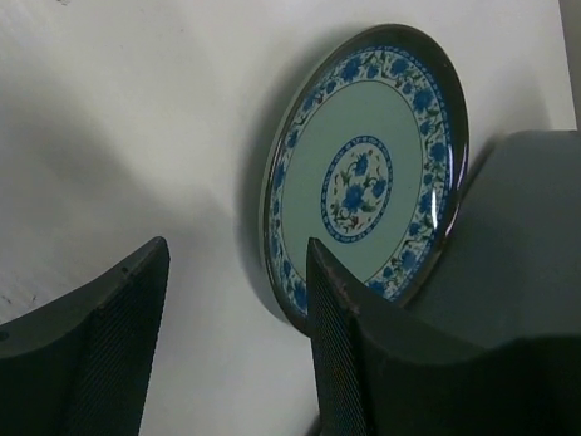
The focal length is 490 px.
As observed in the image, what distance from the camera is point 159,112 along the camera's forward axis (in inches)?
6.41

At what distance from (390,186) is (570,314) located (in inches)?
3.91

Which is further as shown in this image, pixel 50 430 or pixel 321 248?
pixel 321 248

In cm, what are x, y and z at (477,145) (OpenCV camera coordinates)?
(11.9, -4.7, 32.2)

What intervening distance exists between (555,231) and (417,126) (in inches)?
3.46

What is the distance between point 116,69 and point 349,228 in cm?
14.0

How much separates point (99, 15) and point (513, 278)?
22.5 cm

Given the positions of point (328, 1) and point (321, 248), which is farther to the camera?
point (328, 1)

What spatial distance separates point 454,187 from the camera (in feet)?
0.94

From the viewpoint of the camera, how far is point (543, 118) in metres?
0.39

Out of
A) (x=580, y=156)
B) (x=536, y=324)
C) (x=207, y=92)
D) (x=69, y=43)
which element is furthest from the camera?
(x=580, y=156)

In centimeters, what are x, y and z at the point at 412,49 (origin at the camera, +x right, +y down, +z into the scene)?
(5.7, -7.9, 23.2)

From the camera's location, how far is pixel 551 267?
250 millimetres

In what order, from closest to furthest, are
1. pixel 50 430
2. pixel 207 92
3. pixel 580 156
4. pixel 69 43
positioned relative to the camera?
pixel 50 430, pixel 69 43, pixel 207 92, pixel 580 156

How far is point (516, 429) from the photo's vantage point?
3.8cm

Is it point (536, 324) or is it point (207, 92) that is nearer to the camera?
point (207, 92)

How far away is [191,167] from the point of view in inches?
6.98

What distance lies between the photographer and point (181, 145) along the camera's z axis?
172mm

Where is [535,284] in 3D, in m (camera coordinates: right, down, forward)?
(0.119, 0.032, 0.250)

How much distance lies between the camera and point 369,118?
0.24 meters

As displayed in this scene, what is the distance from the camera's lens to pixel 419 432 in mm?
57

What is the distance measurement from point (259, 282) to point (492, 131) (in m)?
0.20

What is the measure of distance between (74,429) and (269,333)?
0.16 m
